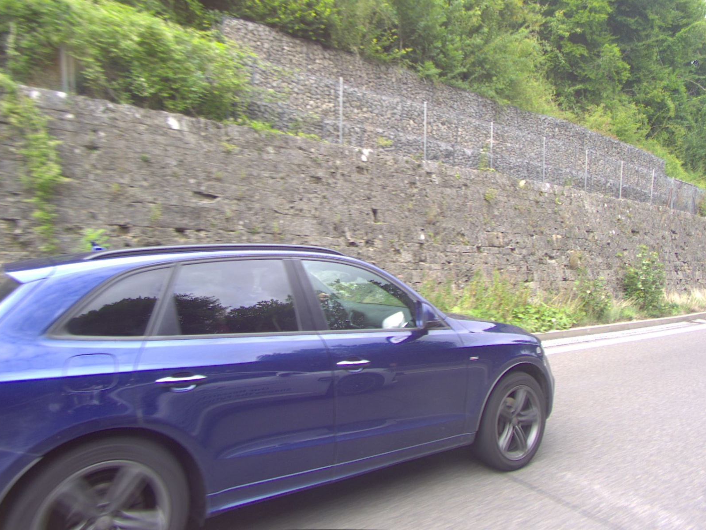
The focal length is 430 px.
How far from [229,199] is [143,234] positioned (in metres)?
1.50

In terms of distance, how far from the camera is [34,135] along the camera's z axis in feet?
19.2

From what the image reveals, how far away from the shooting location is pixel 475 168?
1143 cm

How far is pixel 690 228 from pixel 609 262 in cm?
879

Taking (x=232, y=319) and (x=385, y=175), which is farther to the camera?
(x=385, y=175)

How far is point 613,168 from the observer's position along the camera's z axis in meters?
17.7

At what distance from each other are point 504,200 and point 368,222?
4.62 metres

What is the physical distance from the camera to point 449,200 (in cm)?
1039

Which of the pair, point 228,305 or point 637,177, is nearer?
point 228,305

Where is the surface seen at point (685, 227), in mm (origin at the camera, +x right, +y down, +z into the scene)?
(14091, -1522, 19072)

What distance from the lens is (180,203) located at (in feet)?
22.3

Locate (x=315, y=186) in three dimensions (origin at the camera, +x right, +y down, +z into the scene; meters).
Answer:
(-0.73, -1.45, 8.39)

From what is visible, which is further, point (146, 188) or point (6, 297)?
point (146, 188)

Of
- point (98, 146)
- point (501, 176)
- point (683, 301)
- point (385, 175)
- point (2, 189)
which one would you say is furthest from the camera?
point (683, 301)

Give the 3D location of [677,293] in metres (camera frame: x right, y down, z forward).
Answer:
(11.97, 1.00, 16.51)

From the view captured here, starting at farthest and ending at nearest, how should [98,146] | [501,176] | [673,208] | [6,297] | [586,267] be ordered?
[673,208], [586,267], [501,176], [98,146], [6,297]

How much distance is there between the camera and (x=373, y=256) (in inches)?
344

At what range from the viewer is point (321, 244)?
8107 millimetres

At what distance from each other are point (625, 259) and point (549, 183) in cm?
425

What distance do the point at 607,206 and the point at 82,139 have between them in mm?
15377

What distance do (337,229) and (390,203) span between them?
5.26ft

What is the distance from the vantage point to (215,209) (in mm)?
7158

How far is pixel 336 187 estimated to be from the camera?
28.4 ft
